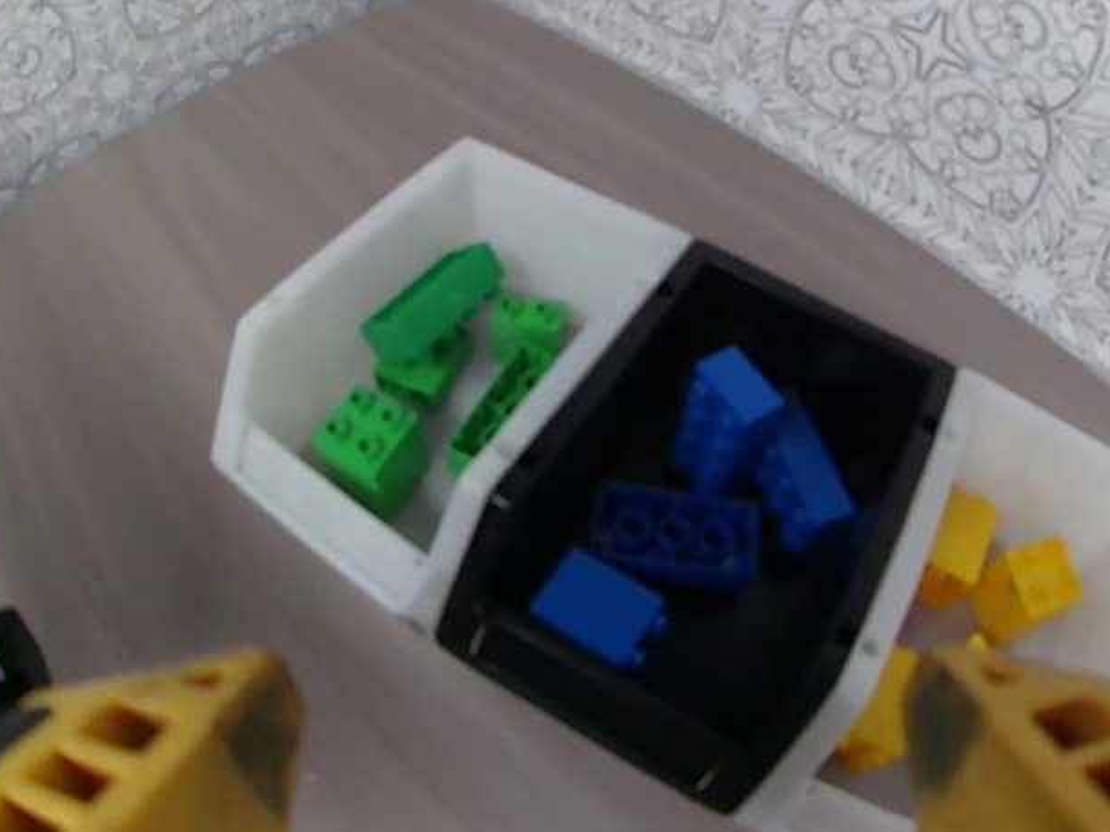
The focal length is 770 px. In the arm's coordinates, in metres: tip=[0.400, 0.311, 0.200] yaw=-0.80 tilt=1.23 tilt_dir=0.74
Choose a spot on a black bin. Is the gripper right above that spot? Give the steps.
Black bin: at (508, 638)
Spot straight below the gripper: (590, 825)
Gap right in the image: about -0.028 m
Gap up in the image: about 0.059 m
Image right, in the arm's axes = (cos(yaw), sin(yaw)) = (cos(-0.80), sin(-0.80)) = (0.697, -0.717)
Image up, in the arm's axes = (-sin(yaw), cos(yaw)) = (0.717, 0.697)
Move = gap right * image right + gap up * image up = -0.028 * (0.697, -0.717) + 0.059 * (0.717, 0.697) = (0.023, 0.061) m
Target = tip + move = (0.400, 0.311) + (0.023, 0.061) = (0.423, 0.372) m
Length of the move = sqrt(0.023^2 + 0.061^2) = 0.065 m
Lined up (within 0.02 m)? 0.065 >= 0.02, so no
